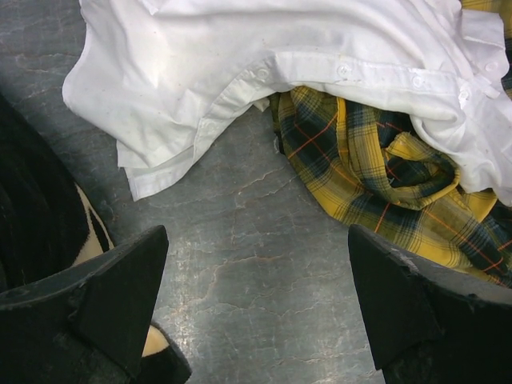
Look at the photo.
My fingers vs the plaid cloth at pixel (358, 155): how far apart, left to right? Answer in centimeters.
About 10.4 cm right, I think.
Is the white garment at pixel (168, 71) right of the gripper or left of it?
Left, as far as I can tell.
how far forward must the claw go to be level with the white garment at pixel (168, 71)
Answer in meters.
About 0.258 m along the axis.
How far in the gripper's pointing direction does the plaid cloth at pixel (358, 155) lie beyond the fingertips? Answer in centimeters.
Approximately 15.2 cm.
